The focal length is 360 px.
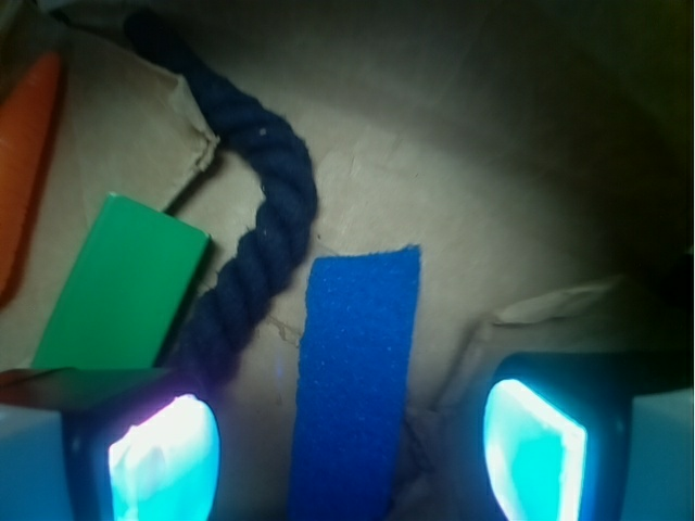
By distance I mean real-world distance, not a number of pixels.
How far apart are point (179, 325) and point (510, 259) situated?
99 millimetres

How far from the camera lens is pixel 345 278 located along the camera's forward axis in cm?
9.4

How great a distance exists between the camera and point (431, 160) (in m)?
0.111

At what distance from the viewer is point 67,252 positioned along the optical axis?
11.4 centimetres

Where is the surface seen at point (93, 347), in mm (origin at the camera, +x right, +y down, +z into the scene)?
(-62, 22, 91)

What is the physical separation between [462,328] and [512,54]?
7.6cm

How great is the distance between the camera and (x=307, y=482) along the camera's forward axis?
0.278 feet

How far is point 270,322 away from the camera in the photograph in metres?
0.109

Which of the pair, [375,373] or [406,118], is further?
[406,118]

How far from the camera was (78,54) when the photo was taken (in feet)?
0.404

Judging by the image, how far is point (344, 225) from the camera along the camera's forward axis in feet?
0.362

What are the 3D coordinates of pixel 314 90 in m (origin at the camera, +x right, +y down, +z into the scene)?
(-0.005, -0.057, 0.115)

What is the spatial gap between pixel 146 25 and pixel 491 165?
0.411 ft

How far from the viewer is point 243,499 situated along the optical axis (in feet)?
0.332

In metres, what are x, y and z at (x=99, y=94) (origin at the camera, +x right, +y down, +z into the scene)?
(-0.082, -0.061, 0.121)

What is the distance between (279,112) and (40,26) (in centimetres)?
10.4

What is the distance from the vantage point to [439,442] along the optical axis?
9.7 cm

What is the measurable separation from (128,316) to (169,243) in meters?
0.022

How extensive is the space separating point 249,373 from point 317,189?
60 millimetres

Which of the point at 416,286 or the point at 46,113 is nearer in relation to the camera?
the point at 416,286
